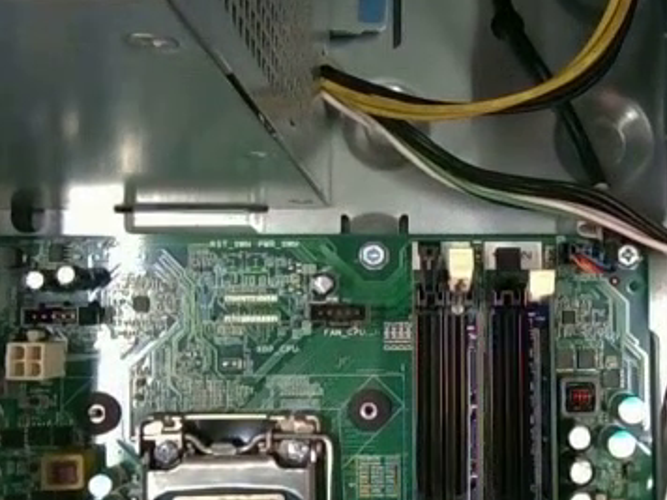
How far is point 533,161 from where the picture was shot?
21.8 cm

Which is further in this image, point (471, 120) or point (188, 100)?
point (471, 120)

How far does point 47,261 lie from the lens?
22.1 centimetres

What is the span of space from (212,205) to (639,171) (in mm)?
127

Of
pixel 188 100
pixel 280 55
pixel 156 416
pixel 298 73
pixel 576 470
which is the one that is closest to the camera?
pixel 188 100

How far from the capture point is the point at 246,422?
210 mm

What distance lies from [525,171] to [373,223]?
48 mm

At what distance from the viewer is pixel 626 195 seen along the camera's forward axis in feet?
0.705

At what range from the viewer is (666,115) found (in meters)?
0.216

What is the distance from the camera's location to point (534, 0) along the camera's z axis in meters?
0.224

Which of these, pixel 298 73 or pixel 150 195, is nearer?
pixel 298 73

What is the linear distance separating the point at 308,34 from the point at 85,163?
59 millimetres

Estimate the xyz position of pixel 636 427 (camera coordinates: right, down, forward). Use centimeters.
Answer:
(8.4, 4.9, 19.6)

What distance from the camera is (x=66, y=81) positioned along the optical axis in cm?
10.3

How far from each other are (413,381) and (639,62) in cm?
11.9

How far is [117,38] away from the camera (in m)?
0.086

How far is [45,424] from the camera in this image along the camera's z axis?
21.6 cm

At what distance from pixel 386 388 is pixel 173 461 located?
0.202ft

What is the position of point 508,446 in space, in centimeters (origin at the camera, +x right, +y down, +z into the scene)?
(4.7, 5.3, 19.6)

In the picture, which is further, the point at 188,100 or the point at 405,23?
the point at 405,23

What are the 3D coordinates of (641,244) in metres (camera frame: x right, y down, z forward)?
(0.088, -0.002, 0.204)

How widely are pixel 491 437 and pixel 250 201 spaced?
93 millimetres

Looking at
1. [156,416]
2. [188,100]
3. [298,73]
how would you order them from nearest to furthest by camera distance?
1. [188,100]
2. [298,73]
3. [156,416]
